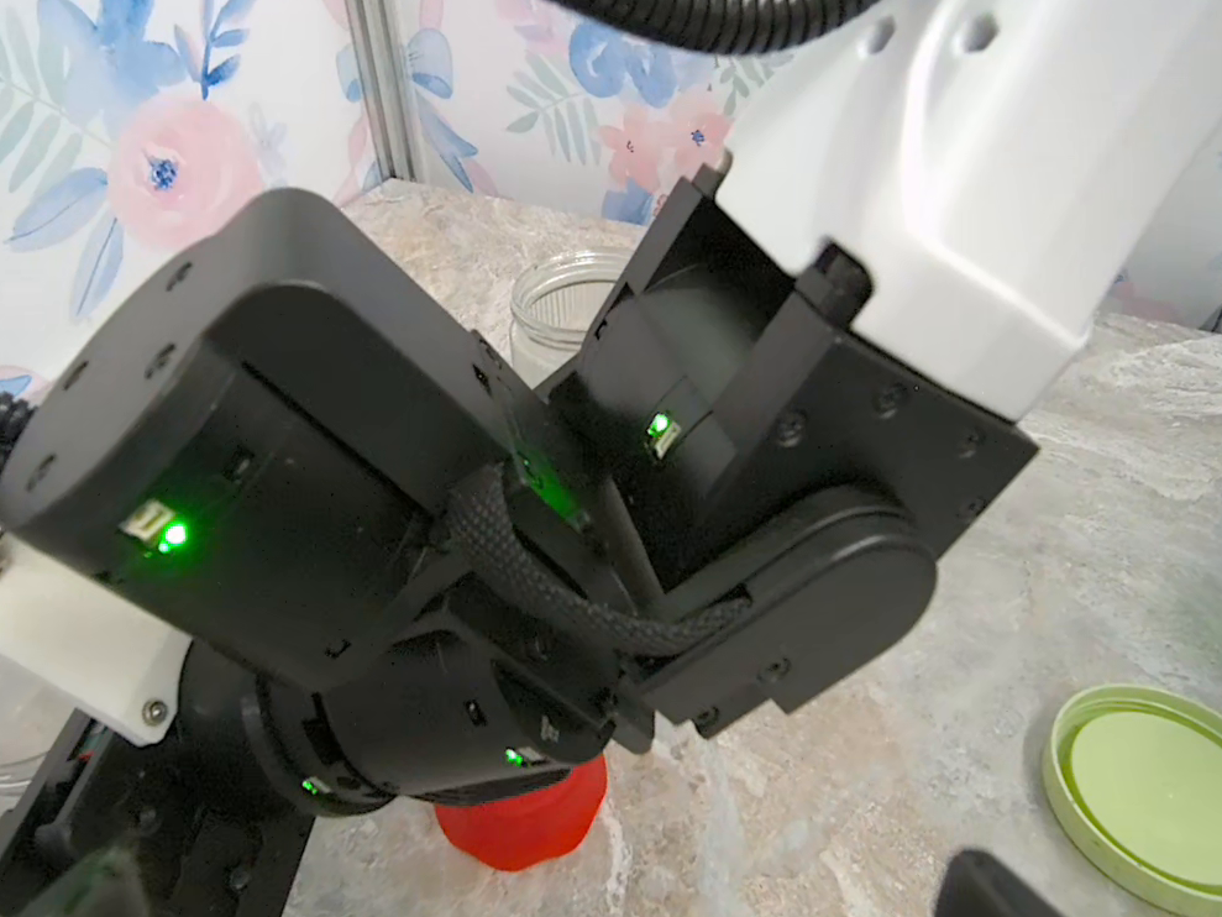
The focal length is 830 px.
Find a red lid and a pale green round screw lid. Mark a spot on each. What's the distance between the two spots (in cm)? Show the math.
Red lid: at (522, 829), depth ≈ 30.8 cm
Pale green round screw lid: at (1171, 794), depth ≈ 30.8 cm
Offset across the image ≈ 24.2 cm
Depth offset = 30.8 − 30.8 = 0.0 cm
Distance = √(offset across the image² + depth offset²) = √(24.2² + 0.0²) = 24.2 cm
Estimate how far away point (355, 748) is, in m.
0.173
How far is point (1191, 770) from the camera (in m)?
0.313
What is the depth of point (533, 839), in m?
0.311
